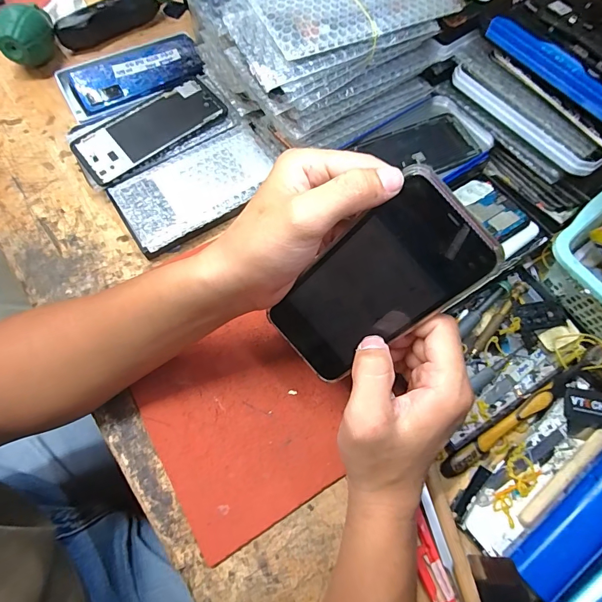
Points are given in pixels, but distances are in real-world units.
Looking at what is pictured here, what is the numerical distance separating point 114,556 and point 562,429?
458 mm

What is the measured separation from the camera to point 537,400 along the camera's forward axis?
12.29 inches

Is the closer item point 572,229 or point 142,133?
point 572,229

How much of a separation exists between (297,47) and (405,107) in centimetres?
15.2

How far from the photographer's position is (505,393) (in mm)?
331

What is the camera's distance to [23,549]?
28.7cm

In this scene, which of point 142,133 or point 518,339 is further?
point 142,133

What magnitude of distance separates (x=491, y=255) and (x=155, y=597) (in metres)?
0.451

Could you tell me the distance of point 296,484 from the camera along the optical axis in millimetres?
301

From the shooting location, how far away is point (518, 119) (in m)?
0.373

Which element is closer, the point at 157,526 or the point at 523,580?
the point at 523,580

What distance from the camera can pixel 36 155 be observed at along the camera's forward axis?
1.431ft

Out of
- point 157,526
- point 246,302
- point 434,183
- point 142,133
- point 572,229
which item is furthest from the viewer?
point 142,133

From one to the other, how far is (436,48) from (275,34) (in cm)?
16.9

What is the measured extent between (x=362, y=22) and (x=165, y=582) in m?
0.566

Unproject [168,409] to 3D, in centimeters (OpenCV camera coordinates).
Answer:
(-11.0, 9.0, 32.1)

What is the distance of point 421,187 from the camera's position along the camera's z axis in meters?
0.212

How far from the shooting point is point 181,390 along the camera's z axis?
0.328 metres

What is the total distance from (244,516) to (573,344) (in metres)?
0.314

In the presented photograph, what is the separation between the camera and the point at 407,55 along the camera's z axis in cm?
37.0

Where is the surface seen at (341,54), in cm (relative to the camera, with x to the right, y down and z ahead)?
(3.4, -20.6, 32.2)

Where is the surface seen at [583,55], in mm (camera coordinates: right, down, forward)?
(232, -202, 318)

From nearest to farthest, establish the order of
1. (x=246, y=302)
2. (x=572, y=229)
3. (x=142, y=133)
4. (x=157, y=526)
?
1. (x=246, y=302)
2. (x=157, y=526)
3. (x=572, y=229)
4. (x=142, y=133)
